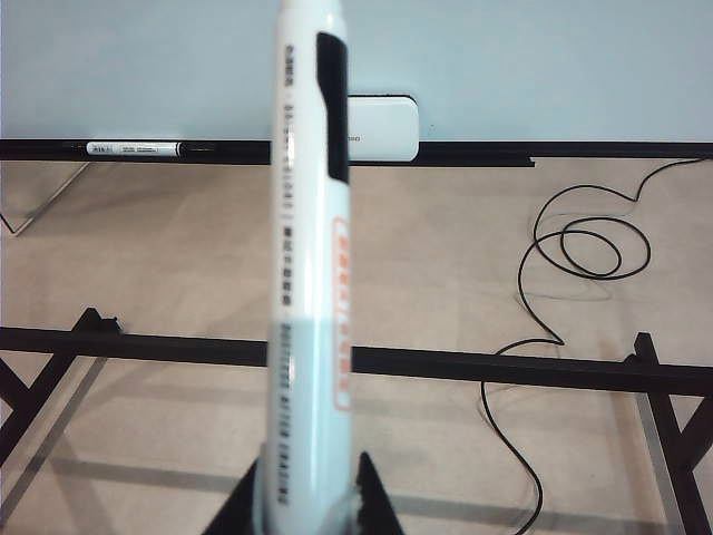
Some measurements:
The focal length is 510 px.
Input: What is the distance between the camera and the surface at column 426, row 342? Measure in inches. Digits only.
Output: 46.5
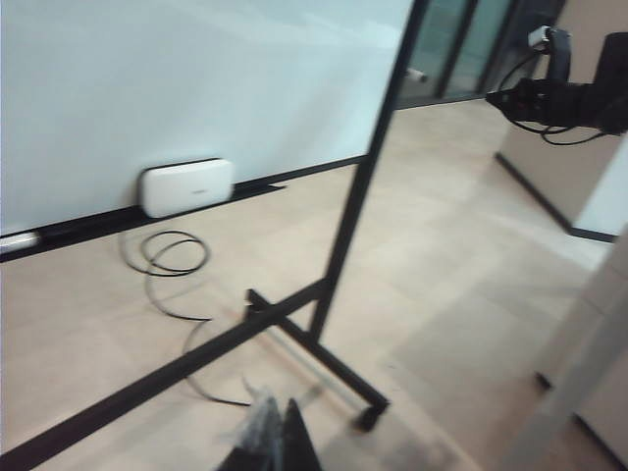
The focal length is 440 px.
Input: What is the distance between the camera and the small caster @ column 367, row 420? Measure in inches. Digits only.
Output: 45.6
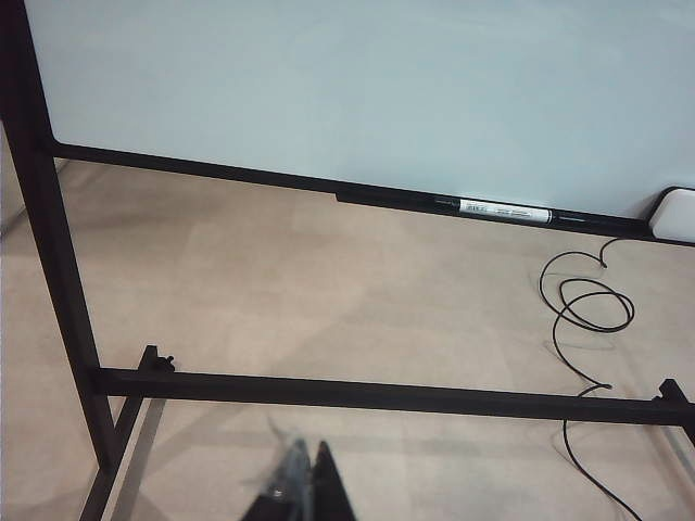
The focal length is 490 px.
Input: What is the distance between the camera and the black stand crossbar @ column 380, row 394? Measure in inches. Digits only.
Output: 30.9
